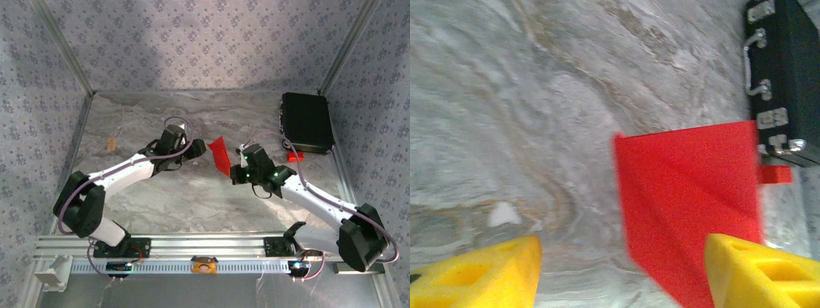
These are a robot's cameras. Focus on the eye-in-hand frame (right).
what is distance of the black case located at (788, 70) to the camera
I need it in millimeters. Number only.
383
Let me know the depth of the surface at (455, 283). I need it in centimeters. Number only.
6.8
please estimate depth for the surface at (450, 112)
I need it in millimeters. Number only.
172
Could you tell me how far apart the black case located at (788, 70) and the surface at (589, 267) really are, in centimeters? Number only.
40.1
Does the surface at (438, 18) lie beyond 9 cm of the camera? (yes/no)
yes
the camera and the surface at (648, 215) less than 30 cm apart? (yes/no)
yes
